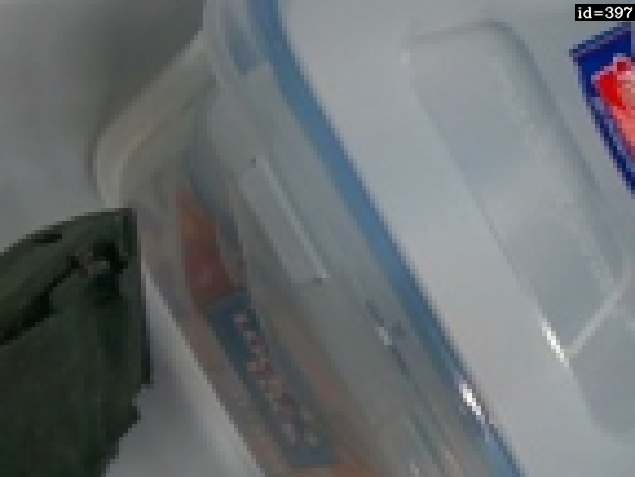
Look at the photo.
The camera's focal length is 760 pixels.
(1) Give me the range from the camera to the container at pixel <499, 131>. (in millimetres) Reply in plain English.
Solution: The distance from the camera to the container at pixel <499, 131> is 137 mm.
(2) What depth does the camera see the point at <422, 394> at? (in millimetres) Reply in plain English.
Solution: Measured from the camera, the point at <422, 394> is 108 mm away.
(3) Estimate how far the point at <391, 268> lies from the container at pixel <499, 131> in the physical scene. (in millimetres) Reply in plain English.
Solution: The estimated distance from the point at <391, 268> to the container at pixel <499, 131> is 47 mm.
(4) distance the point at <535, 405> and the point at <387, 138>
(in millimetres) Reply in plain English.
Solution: The actual distance between the point at <535, 405> and the point at <387, 138> is close to 49 mm.
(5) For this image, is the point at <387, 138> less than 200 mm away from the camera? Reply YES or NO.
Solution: YES.
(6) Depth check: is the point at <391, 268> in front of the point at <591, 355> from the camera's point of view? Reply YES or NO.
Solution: YES.
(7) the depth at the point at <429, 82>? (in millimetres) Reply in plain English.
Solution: The picture puts the point at <429, 82> at a depth of 129 mm.
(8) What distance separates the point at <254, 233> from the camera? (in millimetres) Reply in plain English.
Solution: Looking through the camera, the point at <254, 233> is about 121 mm away.
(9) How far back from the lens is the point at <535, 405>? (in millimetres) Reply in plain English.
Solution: The picture puts the point at <535, 405> at a depth of 120 mm.
